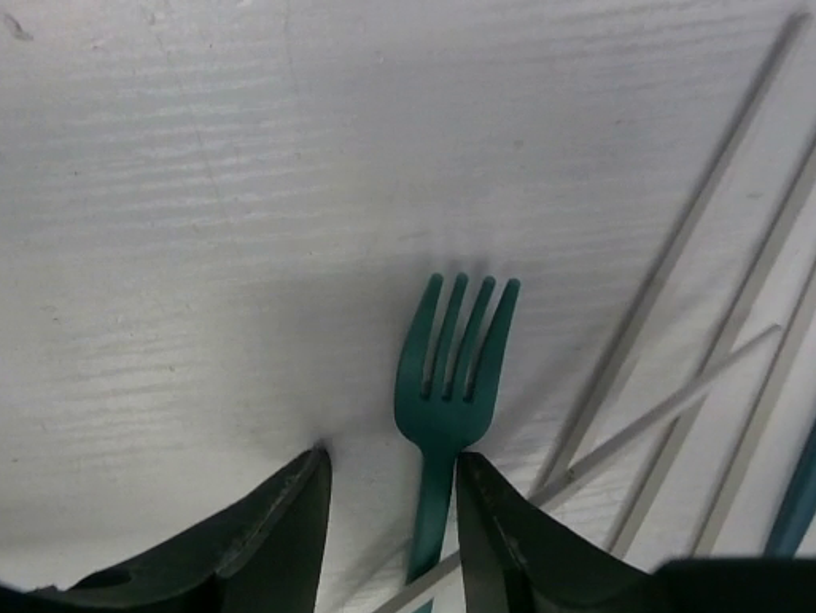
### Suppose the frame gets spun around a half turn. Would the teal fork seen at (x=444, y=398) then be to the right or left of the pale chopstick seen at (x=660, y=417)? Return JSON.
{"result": "right"}

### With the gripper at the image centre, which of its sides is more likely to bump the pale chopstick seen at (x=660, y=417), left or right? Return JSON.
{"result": "right"}

